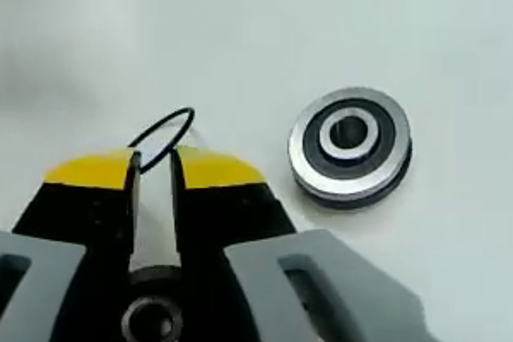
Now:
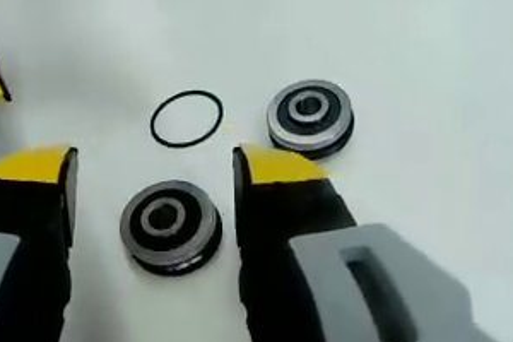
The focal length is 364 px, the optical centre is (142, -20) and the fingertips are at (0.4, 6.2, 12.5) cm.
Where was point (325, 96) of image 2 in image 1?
[372, 115]
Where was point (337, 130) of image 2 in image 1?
[392, 168]
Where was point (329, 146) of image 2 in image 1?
[380, 190]
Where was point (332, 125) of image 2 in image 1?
[385, 161]
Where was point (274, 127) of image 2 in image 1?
[300, 170]
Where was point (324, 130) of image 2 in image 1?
[373, 170]
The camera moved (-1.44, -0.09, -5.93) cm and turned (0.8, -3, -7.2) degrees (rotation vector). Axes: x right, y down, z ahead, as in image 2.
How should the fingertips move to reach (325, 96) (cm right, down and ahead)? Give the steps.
Same point in image 1: (372, 115)
Lens distortion: too large to triangulate
Depth by eye ≈ 15.2 cm
Right of the camera ≈ 8.7 cm
Down from the camera ≈ 5.5 cm
Offset = (right, down, depth) - fingertips = (8.7, 5.5, 15.2) - (0.4, 6.2, 12.5) = (8.3, -0.7, 2.7) cm
If I closed now, would that point be between the fingertips? no
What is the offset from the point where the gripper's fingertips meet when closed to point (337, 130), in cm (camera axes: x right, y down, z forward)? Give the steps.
Same point in image 1: (392, 168)
Lens distortion: too large to triangulate
Depth by eye ≈ 13.5 cm
Right of the camera ≈ 8.6 cm
Down from the camera ≈ 6.7 cm
Offset = (right, down, depth) - fingertips = (8.6, 6.7, 13.5) - (0.4, 6.2, 12.5) = (8.2, 0.5, 1.0) cm
If I closed now, would that point be between the fingertips? no
